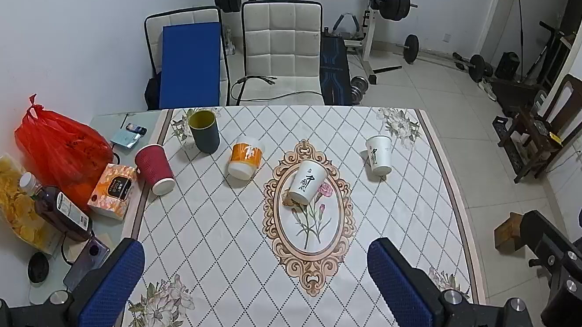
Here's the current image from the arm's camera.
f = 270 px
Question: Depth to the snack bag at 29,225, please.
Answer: The snack bag at 29,225 sits about 18.3 inches away.

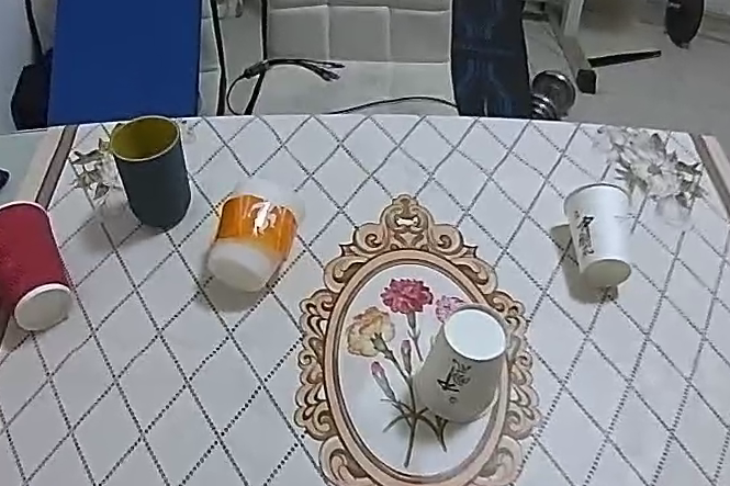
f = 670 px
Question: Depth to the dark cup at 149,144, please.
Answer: The dark cup at 149,144 sits about 26.3 inches away.

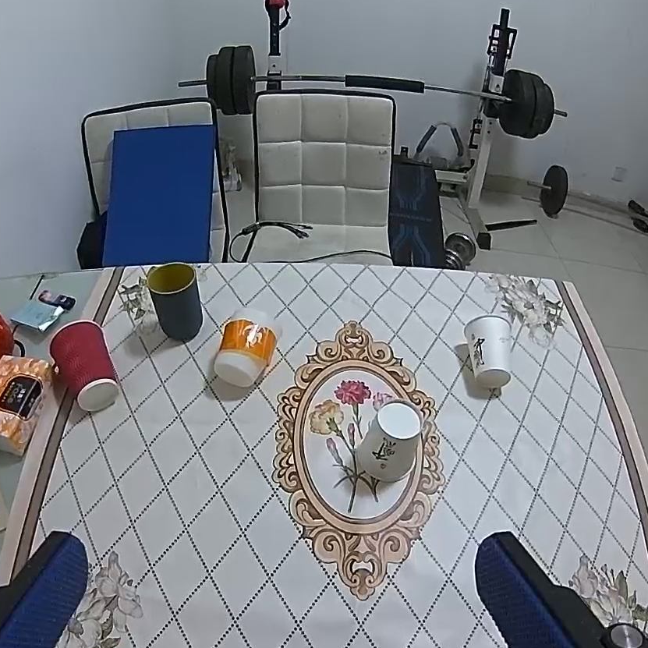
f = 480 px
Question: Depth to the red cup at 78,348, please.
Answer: The red cup at 78,348 sits about 24.6 inches away.

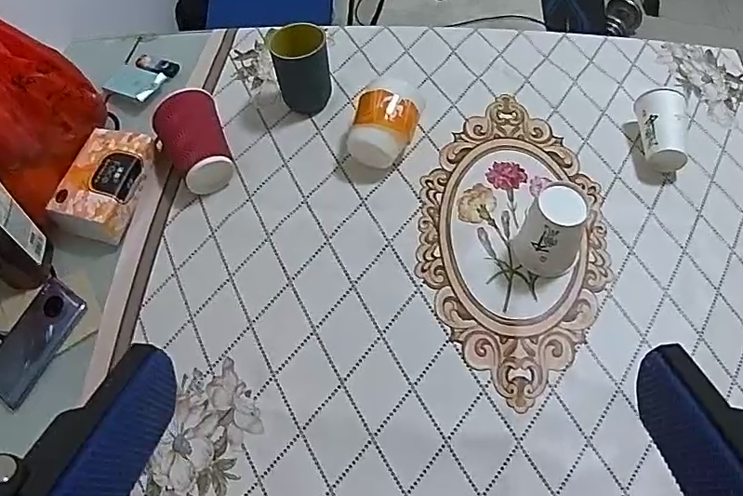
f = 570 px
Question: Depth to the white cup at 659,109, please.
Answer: The white cup at 659,109 sits about 25.9 inches away.

